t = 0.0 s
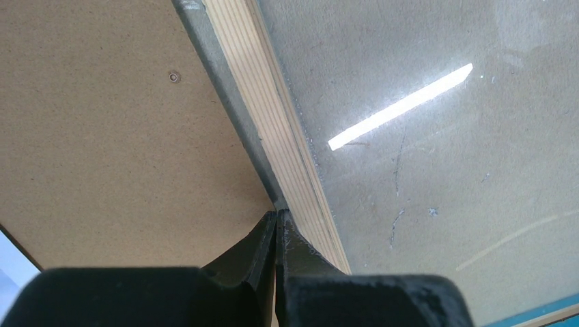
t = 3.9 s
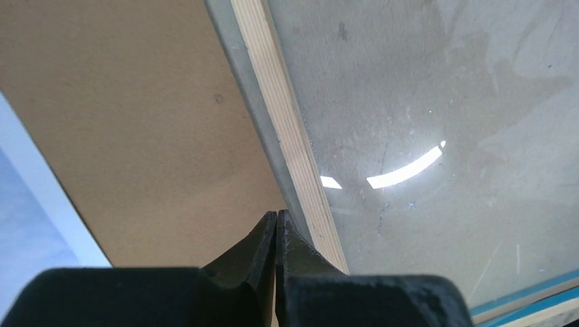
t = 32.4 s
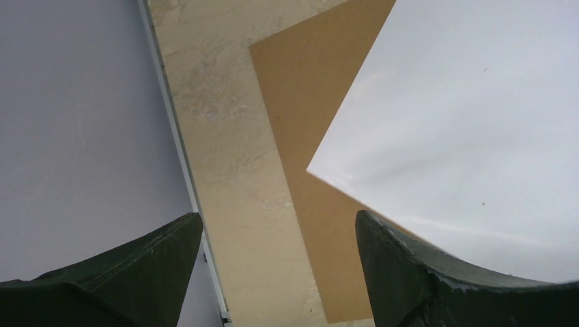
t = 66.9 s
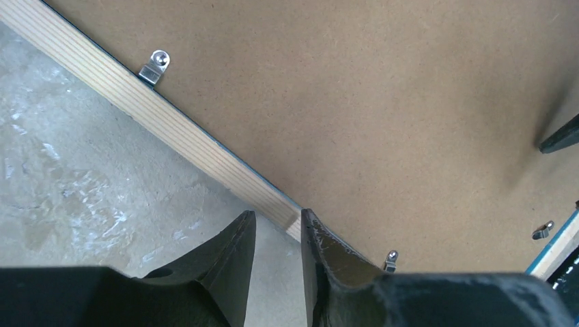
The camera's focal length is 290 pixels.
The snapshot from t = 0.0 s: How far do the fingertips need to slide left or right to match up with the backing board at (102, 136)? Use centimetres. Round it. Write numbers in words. Eight centimetres to the left
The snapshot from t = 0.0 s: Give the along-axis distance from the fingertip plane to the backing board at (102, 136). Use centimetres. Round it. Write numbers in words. Two centimetres
